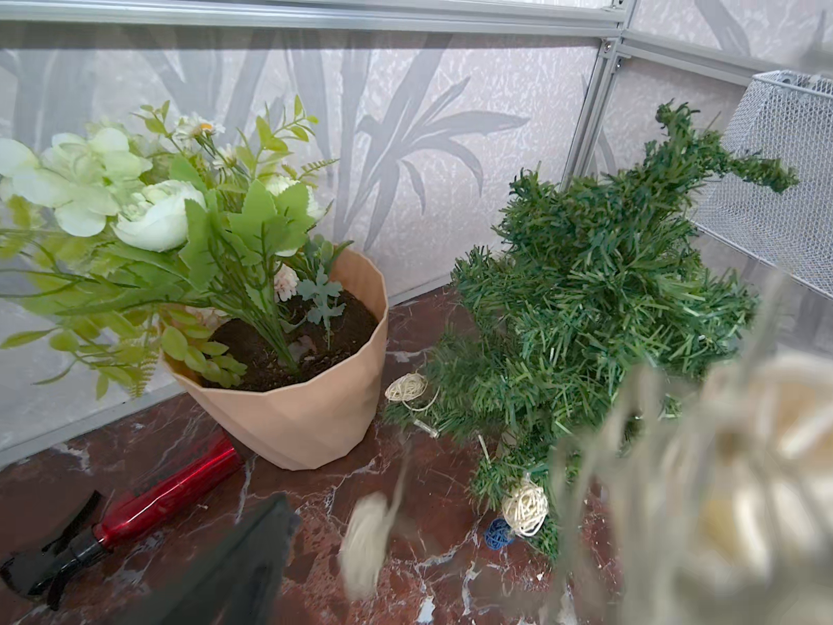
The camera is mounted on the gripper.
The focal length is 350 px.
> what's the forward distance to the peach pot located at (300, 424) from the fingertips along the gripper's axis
17.5 cm
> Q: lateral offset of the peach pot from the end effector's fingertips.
Left: 14.6 cm
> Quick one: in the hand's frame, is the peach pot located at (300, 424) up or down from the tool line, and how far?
Down: 13.9 cm
